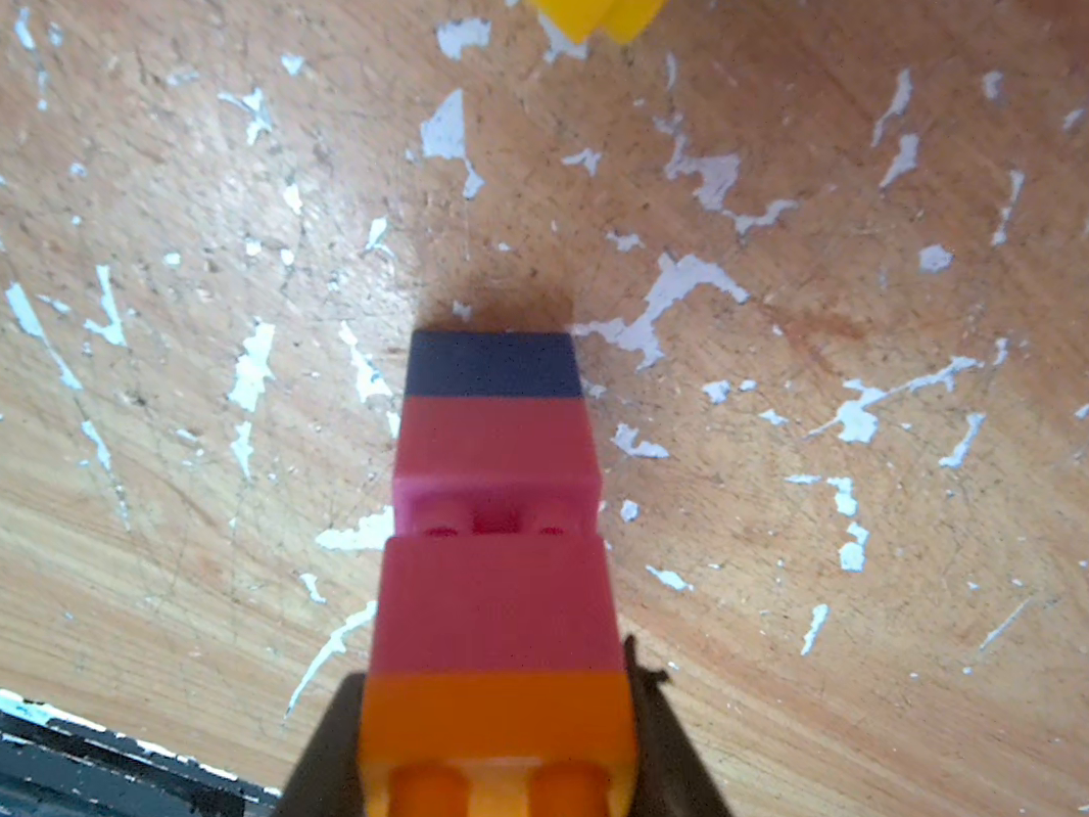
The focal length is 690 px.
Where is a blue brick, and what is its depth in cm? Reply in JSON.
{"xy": [493, 365], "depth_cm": 12.5}
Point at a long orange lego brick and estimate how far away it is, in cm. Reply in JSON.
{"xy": [499, 738], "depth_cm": 7.3}
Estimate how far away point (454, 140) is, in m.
0.116
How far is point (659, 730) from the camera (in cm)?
8.0
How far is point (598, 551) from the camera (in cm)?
9.2
